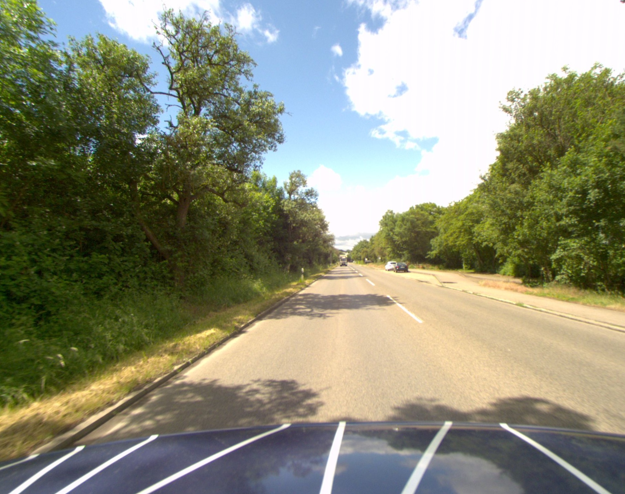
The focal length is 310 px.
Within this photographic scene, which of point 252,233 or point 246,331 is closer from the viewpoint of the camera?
point 246,331

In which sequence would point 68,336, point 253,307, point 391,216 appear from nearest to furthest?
point 68,336
point 253,307
point 391,216

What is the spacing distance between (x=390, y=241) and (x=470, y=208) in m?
27.2

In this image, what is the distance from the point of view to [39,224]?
7955 mm

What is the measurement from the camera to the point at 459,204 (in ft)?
131

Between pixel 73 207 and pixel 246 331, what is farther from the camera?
pixel 73 207

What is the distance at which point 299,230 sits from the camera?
3161 cm

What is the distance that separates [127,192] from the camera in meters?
10.8

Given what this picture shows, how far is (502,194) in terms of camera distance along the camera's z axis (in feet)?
52.7

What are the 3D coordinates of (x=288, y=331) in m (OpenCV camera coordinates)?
(-0.56, 2.09, 7.72)

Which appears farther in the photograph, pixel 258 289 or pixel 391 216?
pixel 391 216

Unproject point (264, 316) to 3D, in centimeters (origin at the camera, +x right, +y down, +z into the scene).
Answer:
(-140, 214, 971)

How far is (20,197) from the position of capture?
372 inches

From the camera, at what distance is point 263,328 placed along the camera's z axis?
8253mm

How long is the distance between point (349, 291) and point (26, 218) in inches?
476

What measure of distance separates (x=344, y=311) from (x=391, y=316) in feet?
5.85

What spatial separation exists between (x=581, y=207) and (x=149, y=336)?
13487 mm

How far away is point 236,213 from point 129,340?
8377mm

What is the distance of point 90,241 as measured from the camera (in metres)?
10.4

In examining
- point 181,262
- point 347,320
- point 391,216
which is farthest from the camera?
point 391,216

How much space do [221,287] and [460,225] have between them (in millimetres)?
33604

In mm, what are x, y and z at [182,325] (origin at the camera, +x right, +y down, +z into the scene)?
(-3573, 2228, 9087)

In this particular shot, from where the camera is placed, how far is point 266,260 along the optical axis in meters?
24.7
